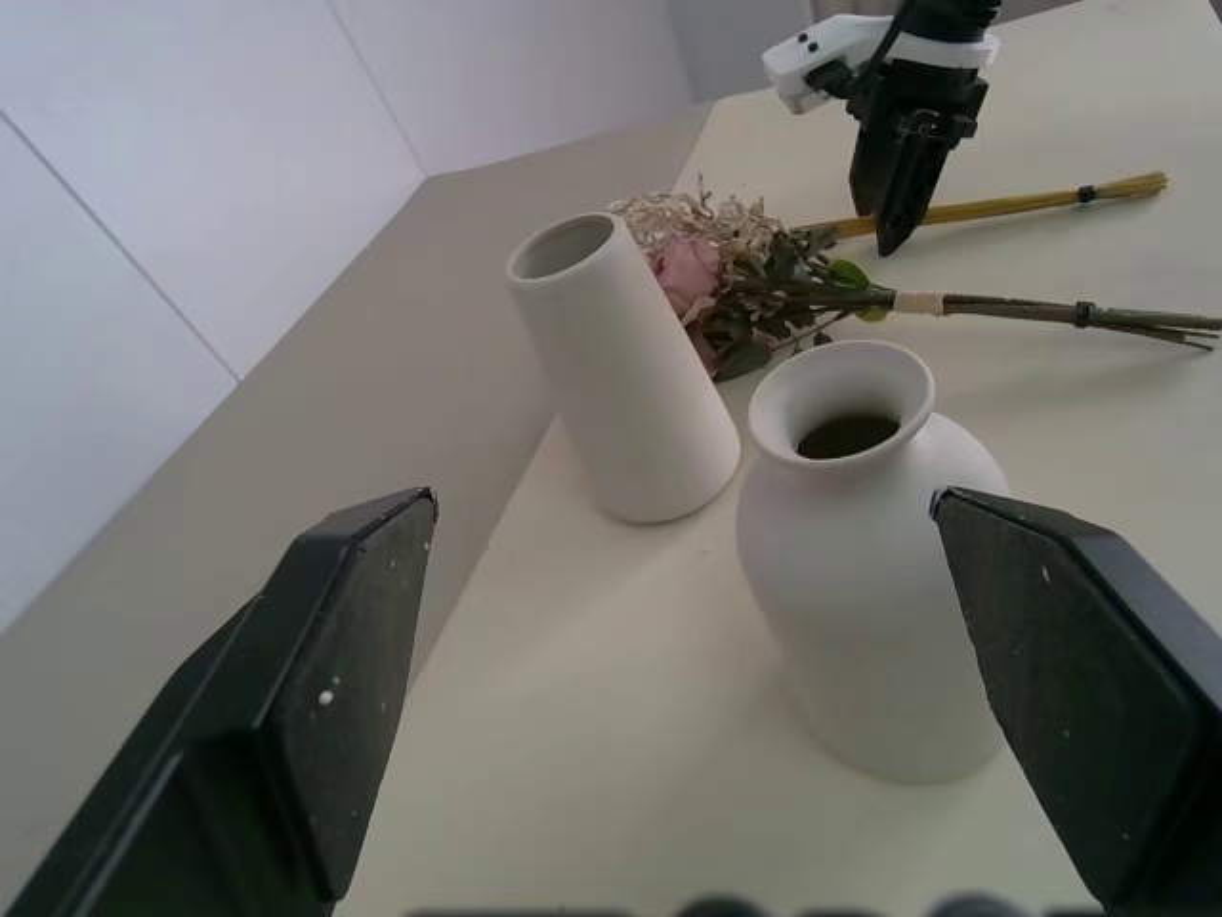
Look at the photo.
Input: Measure longest side of the tall cylinder vase at (642, 411). Tell me briefly.
Output: The real-world length of the tall cylinder vase at (642, 411) comes to approximately 14.8 cm.
Input: For a 4 cm opening, is the tall cylinder vase at (642, 411) narrow enough?
Output: nope
